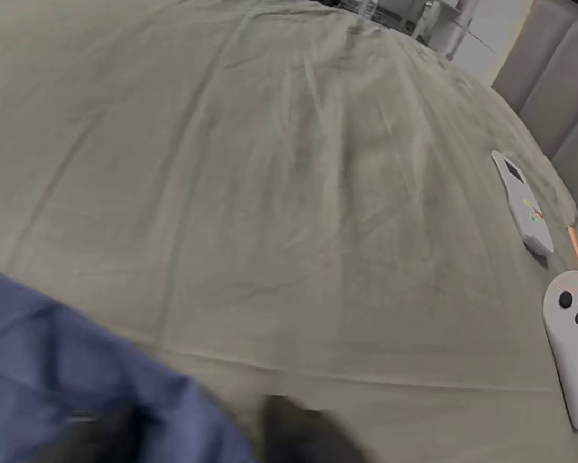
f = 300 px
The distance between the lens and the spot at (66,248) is 0.100m.
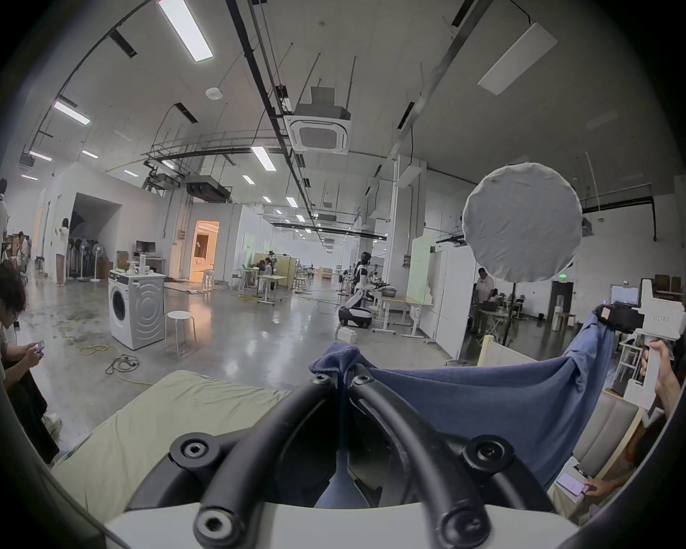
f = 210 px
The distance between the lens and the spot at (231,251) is 6.304m.
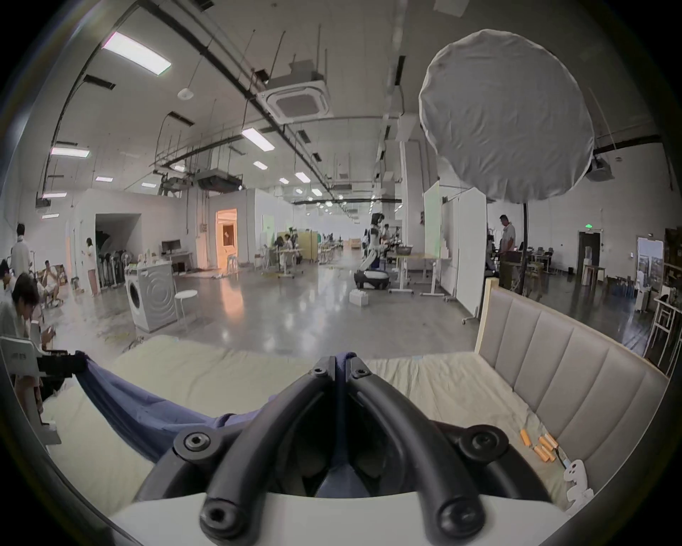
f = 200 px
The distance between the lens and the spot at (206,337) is 1.838m.
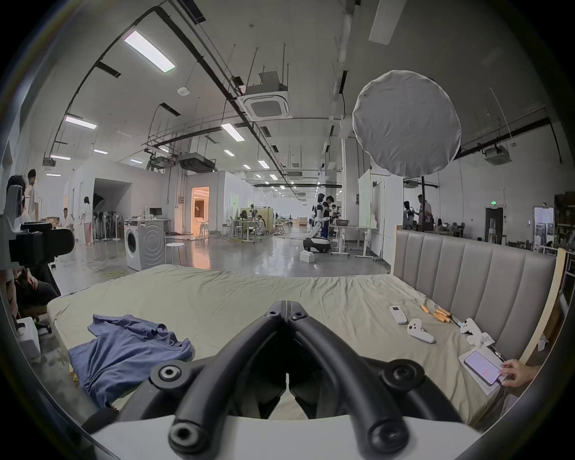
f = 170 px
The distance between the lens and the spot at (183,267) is 1.228m.
